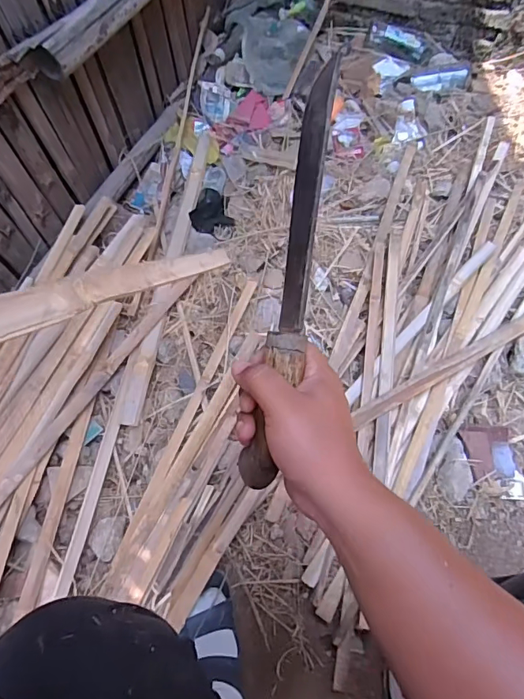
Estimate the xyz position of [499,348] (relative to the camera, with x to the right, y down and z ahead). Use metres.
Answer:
(0.411, -0.002, 0.800)

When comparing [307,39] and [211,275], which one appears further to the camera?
[307,39]

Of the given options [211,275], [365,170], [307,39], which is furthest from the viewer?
[307,39]

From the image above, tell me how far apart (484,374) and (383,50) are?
39.26 inches

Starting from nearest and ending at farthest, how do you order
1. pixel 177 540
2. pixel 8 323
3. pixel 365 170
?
pixel 8 323 → pixel 177 540 → pixel 365 170

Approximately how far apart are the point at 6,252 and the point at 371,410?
27.89 inches

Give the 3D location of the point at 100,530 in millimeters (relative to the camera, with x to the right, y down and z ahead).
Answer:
(-249, 280, 712)

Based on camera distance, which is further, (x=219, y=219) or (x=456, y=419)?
(x=219, y=219)

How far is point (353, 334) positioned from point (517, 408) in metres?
0.30

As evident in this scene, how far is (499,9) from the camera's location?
115.4cm

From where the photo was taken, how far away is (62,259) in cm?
87.1

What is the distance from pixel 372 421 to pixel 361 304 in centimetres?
22.9

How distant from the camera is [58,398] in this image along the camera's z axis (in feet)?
2.52

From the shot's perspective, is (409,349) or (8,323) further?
(409,349)

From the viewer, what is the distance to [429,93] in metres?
1.19

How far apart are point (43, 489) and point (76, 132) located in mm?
686

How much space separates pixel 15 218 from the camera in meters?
0.84

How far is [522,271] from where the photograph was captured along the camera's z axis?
0.88m

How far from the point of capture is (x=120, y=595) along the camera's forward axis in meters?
0.67

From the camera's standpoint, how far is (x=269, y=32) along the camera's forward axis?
1.24 meters

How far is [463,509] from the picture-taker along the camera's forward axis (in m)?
0.72

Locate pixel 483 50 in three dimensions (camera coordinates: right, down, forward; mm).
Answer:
(588, -794, 1225)

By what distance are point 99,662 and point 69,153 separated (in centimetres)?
90.1
